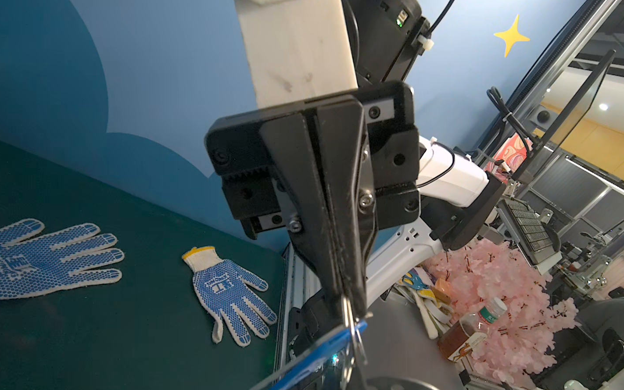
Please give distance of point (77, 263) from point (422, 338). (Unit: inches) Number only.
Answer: 29.9
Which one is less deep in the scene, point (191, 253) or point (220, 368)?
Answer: point (220, 368)
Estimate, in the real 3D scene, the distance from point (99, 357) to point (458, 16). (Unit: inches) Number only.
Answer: 30.8
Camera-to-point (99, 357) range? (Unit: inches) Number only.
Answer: 16.2
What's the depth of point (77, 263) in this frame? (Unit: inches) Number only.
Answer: 19.4
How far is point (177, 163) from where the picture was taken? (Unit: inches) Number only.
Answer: 27.5
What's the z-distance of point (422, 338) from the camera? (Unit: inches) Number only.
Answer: 29.5
